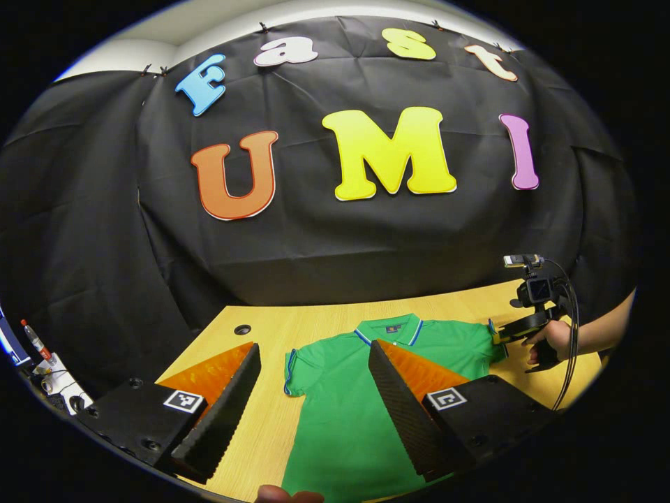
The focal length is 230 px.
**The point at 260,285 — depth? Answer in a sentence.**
The camera is separated from the point at 260,285 by 68.6 cm.

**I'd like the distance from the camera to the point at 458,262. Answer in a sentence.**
As far as I can tell, the point at 458,262 is 61.2 cm from the camera.

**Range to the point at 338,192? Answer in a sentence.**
Looking through the camera, the point at 338,192 is about 59.8 cm away.

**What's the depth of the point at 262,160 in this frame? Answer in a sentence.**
In camera coordinates, the point at 262,160 has a depth of 58.8 cm.

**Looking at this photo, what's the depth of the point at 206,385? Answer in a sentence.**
The point at 206,385 lies at roughly 7.7 cm from the camera.

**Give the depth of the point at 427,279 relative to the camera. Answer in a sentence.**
From the viewpoint of this photo, the point at 427,279 is 64.0 cm away.

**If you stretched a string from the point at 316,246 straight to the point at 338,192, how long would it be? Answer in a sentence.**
The point at 338,192 lies at a distance from the point at 316,246 of about 18.4 cm.

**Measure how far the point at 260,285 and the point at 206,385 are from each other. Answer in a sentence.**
The point at 260,285 and the point at 206,385 sit about 63.6 cm from each other.

